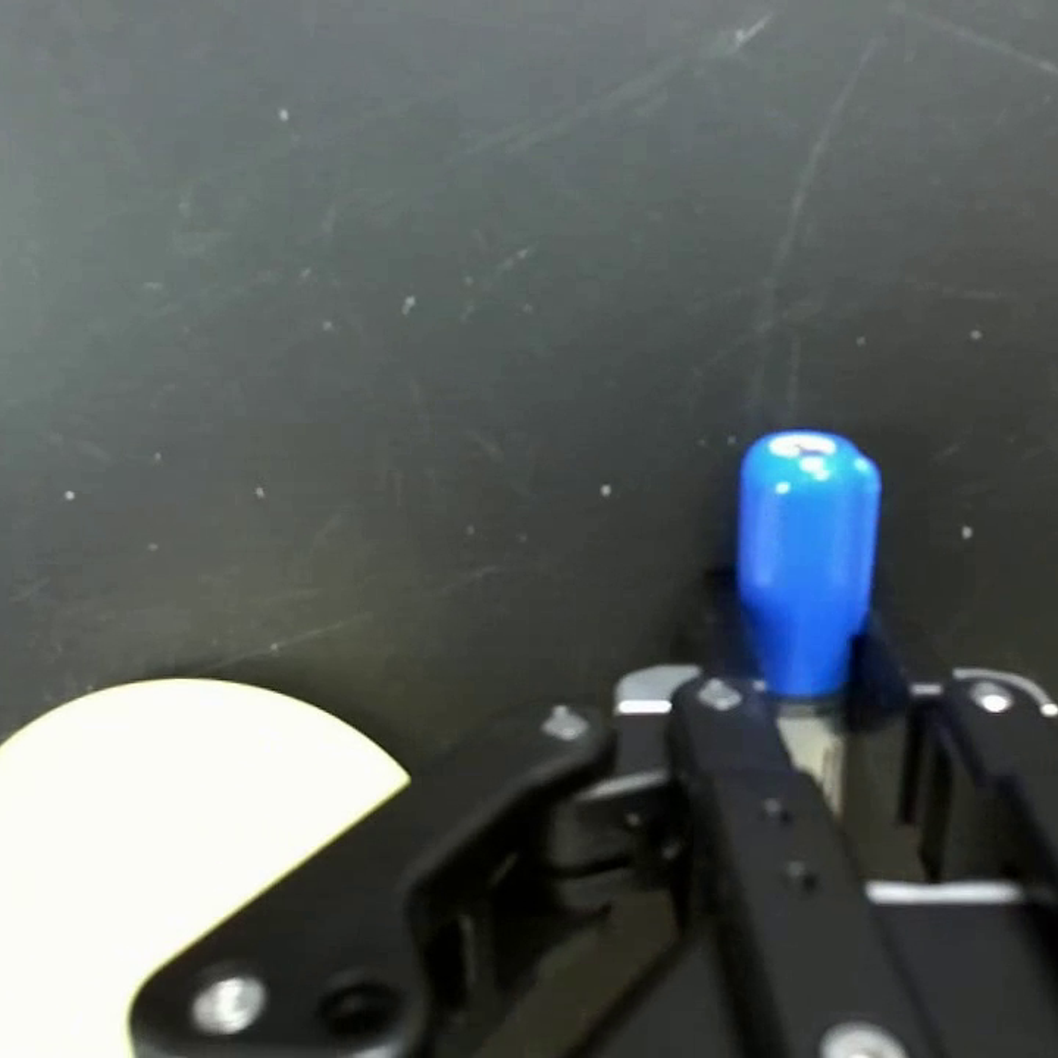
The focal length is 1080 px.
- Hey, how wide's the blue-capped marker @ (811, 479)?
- Roughly 1.9 centimetres
